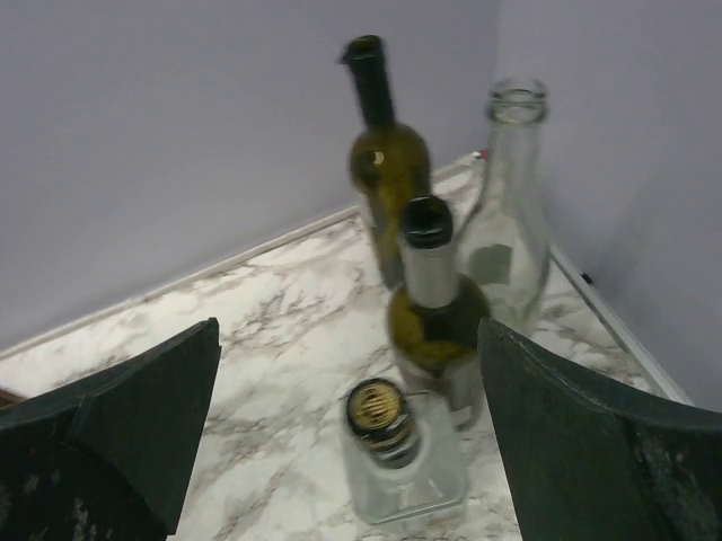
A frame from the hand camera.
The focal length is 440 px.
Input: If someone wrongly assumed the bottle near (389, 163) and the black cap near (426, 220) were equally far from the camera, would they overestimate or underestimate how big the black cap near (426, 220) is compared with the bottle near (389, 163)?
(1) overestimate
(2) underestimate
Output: 1
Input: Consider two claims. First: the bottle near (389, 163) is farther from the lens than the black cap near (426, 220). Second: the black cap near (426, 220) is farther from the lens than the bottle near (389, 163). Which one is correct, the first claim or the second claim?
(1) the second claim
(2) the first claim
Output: 2
